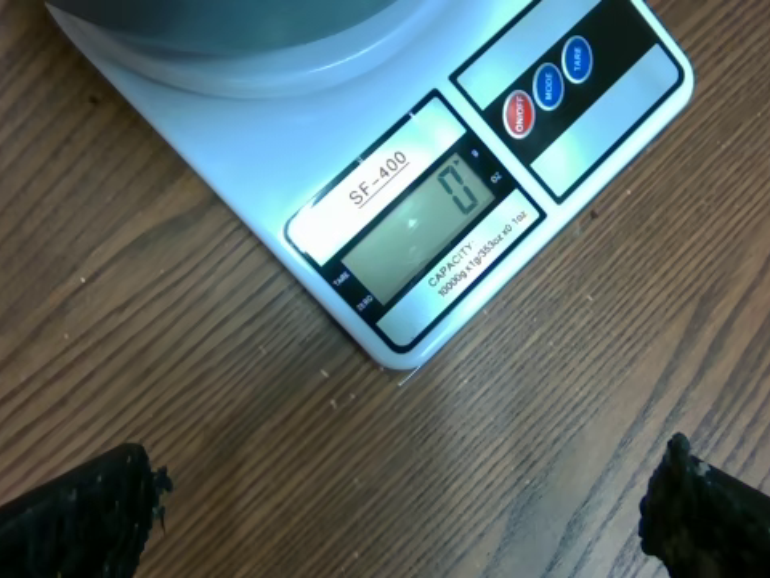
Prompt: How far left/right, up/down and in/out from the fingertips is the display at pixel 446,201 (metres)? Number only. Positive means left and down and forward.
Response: -0.012, -0.024, 0.092

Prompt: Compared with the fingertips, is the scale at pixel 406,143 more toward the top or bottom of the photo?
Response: top

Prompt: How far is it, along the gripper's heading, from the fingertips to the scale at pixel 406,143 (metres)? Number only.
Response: 0.098

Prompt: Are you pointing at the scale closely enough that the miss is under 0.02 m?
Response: no

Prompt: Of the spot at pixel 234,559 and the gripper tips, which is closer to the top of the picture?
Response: the gripper tips

